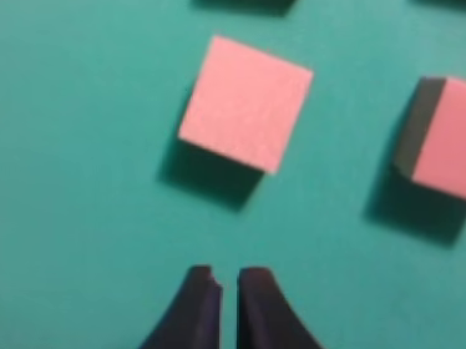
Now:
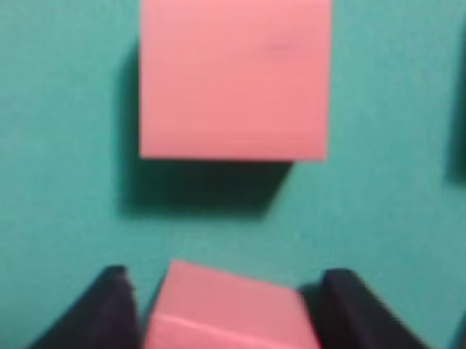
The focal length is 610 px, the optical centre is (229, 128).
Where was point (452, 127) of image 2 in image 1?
out of view
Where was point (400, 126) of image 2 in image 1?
out of view
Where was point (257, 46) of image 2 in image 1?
out of view
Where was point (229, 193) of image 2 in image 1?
[266, 0]
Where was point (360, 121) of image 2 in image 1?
out of view
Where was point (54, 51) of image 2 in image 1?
out of view
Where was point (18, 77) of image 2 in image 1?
out of view
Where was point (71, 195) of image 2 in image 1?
out of view
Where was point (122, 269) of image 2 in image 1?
on the gripper
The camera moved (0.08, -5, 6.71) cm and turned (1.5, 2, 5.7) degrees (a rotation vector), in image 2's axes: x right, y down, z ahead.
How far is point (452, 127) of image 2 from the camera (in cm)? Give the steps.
Same point in image 1: out of view, so can't triangulate
Depth ≈ 12.6 cm
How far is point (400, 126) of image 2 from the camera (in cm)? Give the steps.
Same point in image 1: out of view, so can't triangulate
Depth ≈ 12.7 cm
